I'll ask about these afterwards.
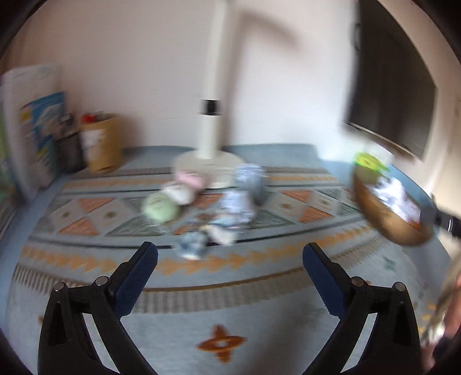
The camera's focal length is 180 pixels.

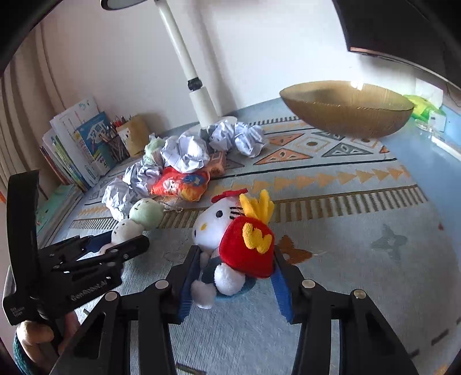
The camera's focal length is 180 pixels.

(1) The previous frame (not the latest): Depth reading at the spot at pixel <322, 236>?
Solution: 9.8 inches
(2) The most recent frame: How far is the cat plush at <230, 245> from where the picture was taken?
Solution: 3.1 inches
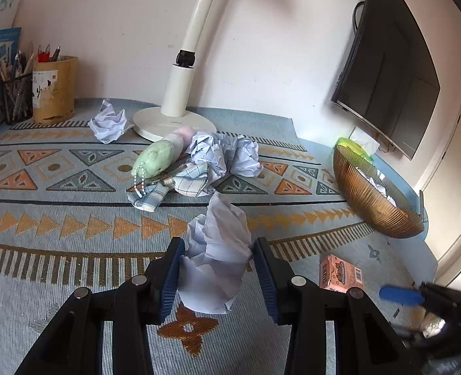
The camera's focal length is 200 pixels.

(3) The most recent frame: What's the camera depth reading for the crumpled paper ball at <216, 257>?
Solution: 4.0 inches
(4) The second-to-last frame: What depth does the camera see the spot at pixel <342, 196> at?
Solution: 5.8 inches
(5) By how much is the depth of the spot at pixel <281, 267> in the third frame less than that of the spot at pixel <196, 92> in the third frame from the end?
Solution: 10.8 inches
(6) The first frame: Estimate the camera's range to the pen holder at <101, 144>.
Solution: 11.2 inches
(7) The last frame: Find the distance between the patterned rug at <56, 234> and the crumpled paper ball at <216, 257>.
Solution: 5.8 inches
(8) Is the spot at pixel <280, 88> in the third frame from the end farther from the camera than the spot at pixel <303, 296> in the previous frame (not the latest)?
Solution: Yes
